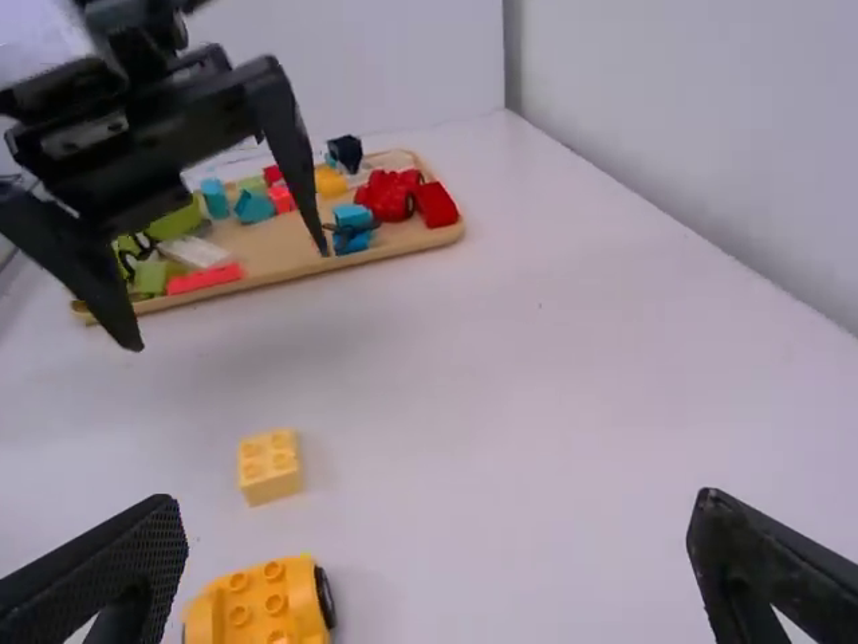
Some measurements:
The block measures 3.6 cm across.
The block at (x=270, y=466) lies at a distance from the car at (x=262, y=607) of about 8.1 cm.
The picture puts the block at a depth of 29.6 cm.
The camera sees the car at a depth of 23.1 cm.
